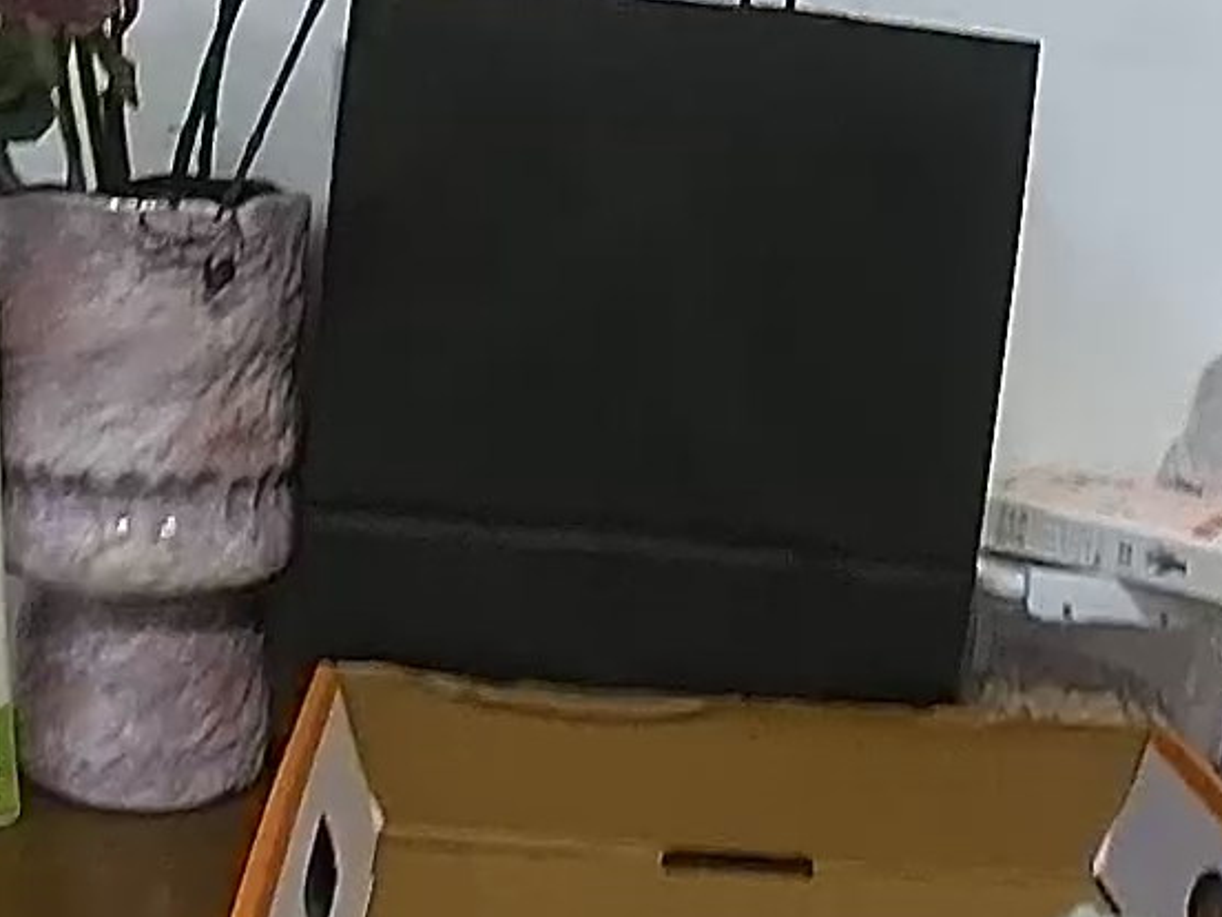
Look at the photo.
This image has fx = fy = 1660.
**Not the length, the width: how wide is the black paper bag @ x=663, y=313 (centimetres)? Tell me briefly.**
In reality, the black paper bag @ x=663, y=313 is 24.9 centimetres wide.

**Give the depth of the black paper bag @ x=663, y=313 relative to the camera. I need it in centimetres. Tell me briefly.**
The depth of the black paper bag @ x=663, y=313 is 59.2 centimetres.

